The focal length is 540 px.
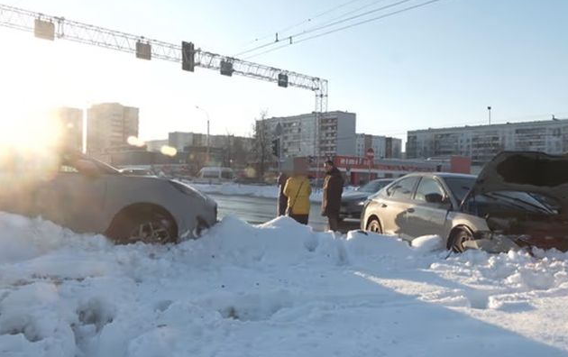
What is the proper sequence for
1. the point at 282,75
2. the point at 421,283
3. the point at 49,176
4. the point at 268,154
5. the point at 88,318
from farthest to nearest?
1. the point at 268,154
2. the point at 282,75
3. the point at 49,176
4. the point at 421,283
5. the point at 88,318

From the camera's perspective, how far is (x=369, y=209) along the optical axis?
33.4 ft

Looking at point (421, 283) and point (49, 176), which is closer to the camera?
point (421, 283)

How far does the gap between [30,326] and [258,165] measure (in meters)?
70.6

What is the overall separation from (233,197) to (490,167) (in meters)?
27.0

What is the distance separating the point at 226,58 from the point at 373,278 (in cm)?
2954

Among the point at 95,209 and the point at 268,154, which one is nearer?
the point at 95,209

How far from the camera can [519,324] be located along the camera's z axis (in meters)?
4.01

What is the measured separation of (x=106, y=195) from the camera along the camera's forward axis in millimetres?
6592

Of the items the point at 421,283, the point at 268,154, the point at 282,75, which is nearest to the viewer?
the point at 421,283

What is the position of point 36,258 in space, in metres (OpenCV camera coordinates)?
(-2.48, 0.80, 5.44)

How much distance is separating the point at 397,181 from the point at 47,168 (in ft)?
19.4

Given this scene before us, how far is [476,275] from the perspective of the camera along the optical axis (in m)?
5.72

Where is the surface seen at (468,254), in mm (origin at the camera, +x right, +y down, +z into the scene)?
(2227, 920, 6473)

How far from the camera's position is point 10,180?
6299mm

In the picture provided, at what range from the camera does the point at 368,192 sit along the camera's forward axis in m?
16.7

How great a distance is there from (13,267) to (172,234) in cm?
216

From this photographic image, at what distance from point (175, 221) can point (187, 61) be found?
2008cm

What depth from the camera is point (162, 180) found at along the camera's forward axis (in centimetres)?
700

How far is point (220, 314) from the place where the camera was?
418 centimetres

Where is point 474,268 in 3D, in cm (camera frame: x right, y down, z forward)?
(214, 101, 601)

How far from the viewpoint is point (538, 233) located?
6600mm

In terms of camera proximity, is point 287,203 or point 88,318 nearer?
point 88,318
